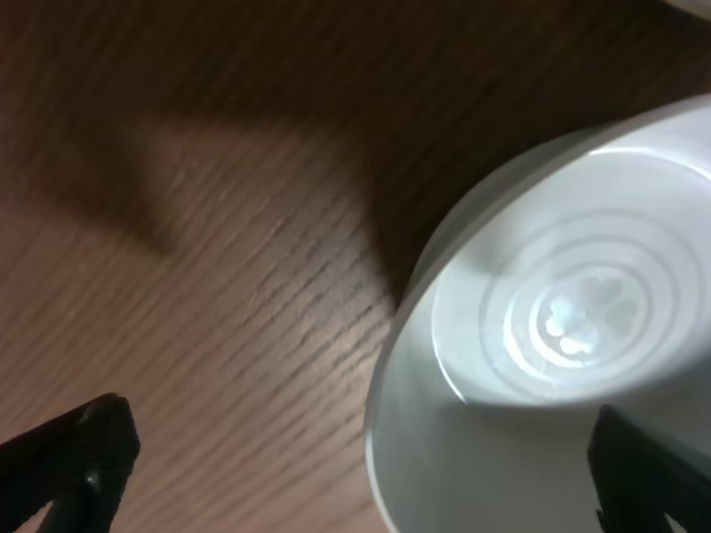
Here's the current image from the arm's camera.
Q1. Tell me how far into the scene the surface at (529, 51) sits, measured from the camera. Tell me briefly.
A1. From where the picture was taken, the surface at (529, 51) is about 10.4 cm away.

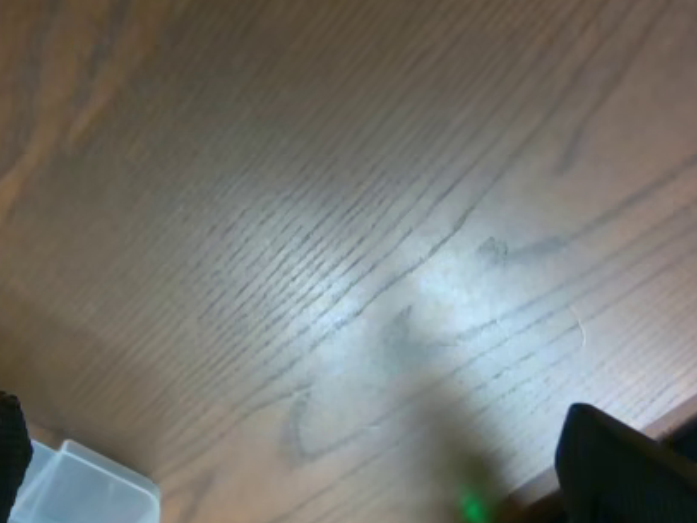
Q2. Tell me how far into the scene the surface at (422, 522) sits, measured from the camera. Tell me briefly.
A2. From where the picture was taken, the surface at (422, 522) is about 37.9 cm away.

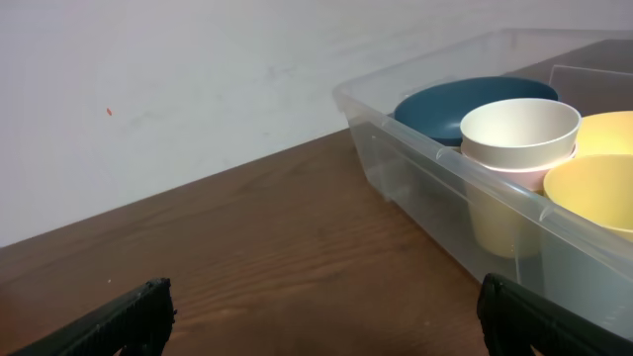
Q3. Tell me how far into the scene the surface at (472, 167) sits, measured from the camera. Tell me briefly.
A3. From where the picture was taken, the surface at (472, 167) is about 19.1 cm away.

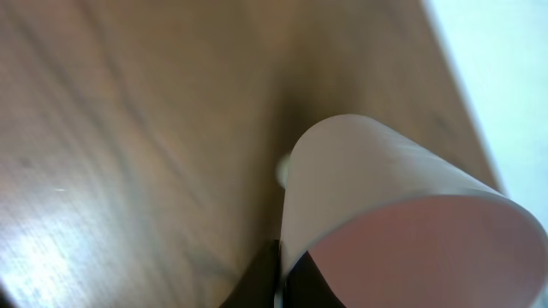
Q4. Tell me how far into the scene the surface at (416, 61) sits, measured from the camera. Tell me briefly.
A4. From where the picture was taken, the surface at (416, 61) is about 50.5 cm away.

